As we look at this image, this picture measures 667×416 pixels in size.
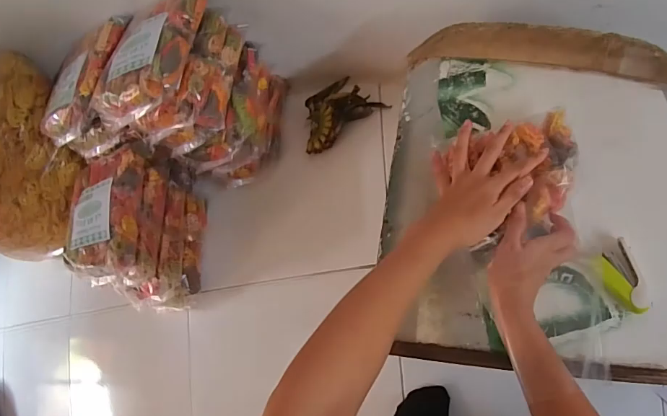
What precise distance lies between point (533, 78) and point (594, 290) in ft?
0.95

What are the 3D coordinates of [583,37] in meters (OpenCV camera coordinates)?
(0.289, -0.228, 0.457)

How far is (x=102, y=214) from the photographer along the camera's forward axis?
631 millimetres

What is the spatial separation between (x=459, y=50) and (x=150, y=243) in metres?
0.55

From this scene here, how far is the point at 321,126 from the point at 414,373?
0.45 metres

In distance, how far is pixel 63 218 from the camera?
80.7 centimetres

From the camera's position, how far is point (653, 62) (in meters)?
0.43

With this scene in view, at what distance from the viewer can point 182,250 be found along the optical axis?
30.01 inches

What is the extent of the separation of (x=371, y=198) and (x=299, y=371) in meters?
0.50

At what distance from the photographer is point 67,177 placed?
0.78 meters

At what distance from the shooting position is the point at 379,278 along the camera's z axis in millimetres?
338

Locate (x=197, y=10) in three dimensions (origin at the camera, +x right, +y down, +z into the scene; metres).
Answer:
(-0.217, -0.306, 0.609)

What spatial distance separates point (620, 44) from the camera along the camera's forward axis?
44.0 centimetres

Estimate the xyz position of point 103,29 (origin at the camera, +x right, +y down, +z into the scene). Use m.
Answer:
(-0.411, -0.327, 0.659)

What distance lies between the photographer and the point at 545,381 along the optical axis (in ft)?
1.00

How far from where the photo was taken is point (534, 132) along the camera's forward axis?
458mm
